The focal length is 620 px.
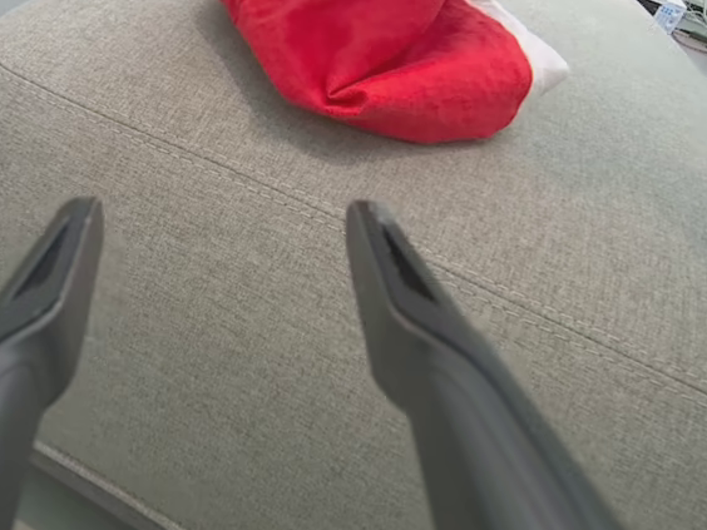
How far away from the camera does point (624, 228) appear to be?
0.311m

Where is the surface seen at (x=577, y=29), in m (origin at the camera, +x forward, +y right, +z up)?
(0.532, 0.182, 0.194)

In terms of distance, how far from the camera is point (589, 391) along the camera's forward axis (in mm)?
276

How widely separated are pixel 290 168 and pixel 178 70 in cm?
7.9

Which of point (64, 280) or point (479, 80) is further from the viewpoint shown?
point (479, 80)

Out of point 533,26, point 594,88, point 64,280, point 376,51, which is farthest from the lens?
point 533,26

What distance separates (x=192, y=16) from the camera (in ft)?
1.057

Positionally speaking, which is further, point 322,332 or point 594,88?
point 594,88

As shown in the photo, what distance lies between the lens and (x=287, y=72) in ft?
0.867

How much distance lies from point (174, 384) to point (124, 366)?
2.8 centimetres

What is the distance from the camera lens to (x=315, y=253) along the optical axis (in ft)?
0.880

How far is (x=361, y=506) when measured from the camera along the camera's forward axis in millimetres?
303

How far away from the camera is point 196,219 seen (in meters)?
0.266

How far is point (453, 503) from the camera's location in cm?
7.5

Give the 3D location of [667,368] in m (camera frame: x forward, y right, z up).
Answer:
(0.283, 0.123, -0.040)

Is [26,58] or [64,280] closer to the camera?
[64,280]

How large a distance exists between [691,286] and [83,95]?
286mm

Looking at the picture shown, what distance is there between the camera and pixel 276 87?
272 millimetres

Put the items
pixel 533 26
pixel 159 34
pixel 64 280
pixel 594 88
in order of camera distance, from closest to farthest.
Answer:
1. pixel 64 280
2. pixel 159 34
3. pixel 594 88
4. pixel 533 26

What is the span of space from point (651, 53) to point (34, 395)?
613 mm

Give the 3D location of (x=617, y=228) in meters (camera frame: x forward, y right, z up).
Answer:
(0.310, 0.118, 0.018)

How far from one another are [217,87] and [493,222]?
141 millimetres

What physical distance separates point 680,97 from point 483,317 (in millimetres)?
314
